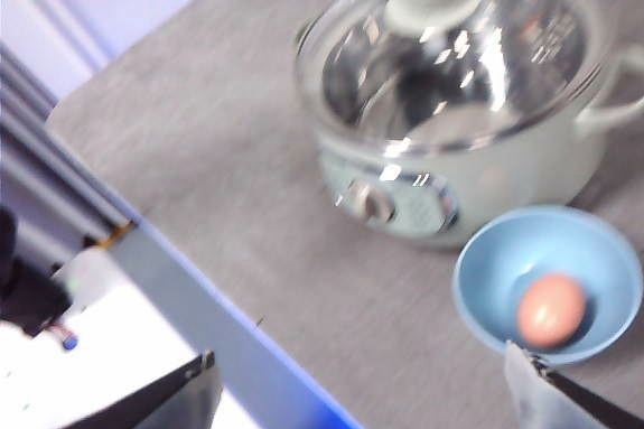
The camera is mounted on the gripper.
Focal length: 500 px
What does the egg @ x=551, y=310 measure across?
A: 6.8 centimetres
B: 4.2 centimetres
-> B: 4.2 centimetres
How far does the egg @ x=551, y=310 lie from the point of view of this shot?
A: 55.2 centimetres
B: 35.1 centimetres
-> B: 35.1 centimetres
